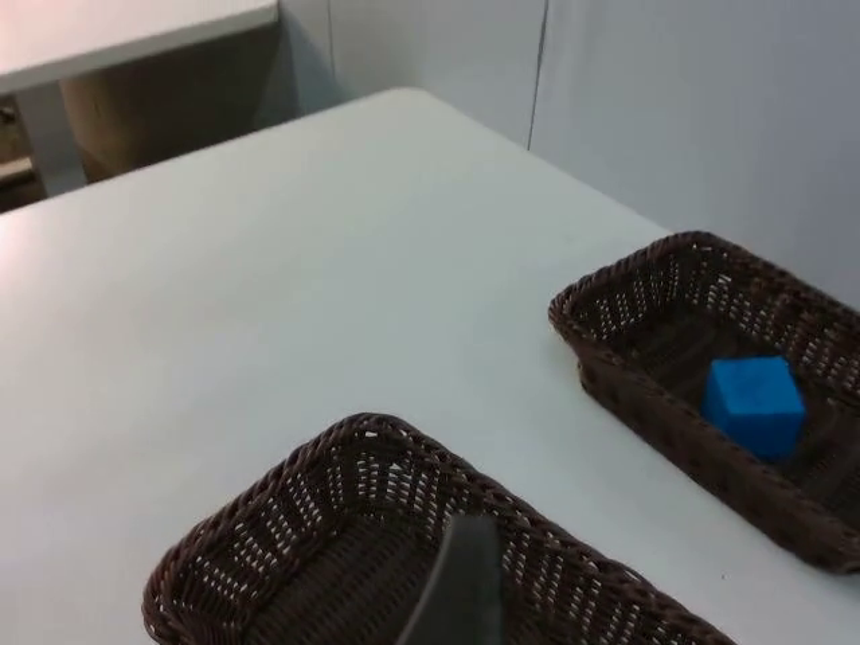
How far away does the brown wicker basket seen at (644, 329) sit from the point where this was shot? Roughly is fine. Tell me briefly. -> Its depth is about 27 inches.
